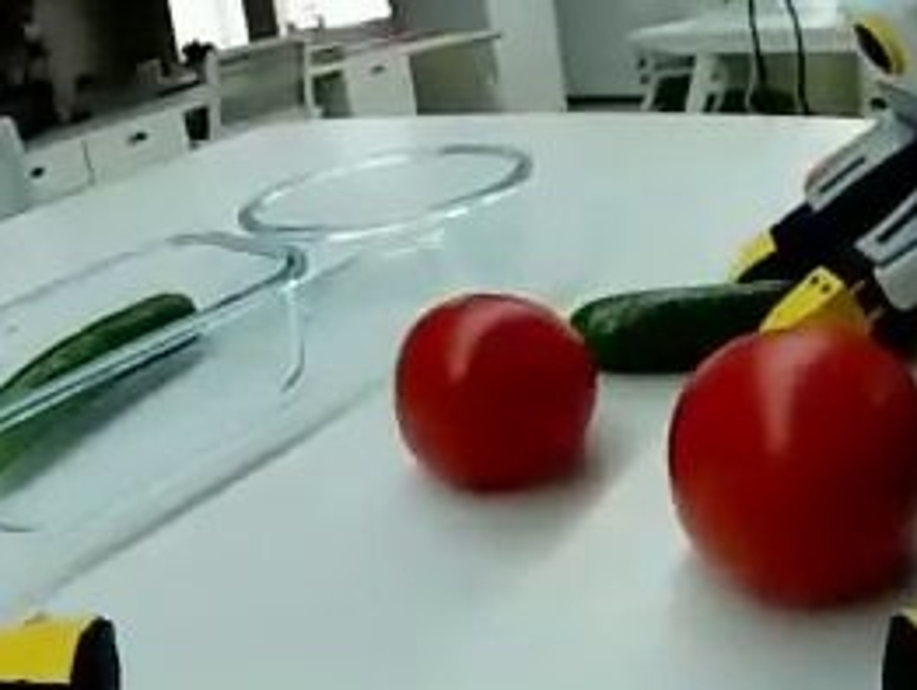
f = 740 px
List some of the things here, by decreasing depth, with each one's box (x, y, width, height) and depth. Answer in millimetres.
- white cabinet: [340, 49, 76, 67], 3142 mm
- white chair: [203, 35, 112, 105], 2701 mm
- white chair: [637, 49, 56, 63], 2550 mm
- white cabinet: [84, 109, 108, 73], 2374 mm
- white chair: [682, 53, 70, 63], 2195 mm
- white cabinet: [28, 140, 66, 63], 2133 mm
- clear glass container: [238, 144, 308, 252], 351 mm
- red tomato: [396, 294, 199, 196], 226 mm

